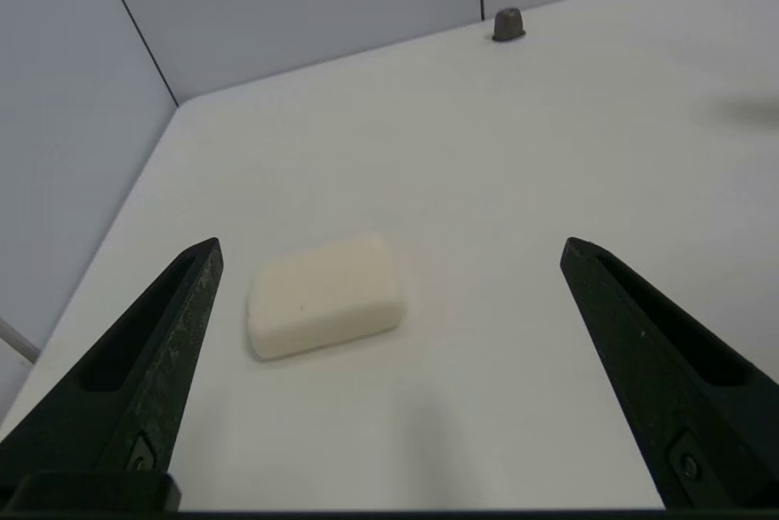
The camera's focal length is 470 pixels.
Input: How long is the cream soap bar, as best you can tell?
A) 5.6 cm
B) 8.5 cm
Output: B
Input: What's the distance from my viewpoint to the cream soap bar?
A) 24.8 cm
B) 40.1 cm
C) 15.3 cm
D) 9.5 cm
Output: A
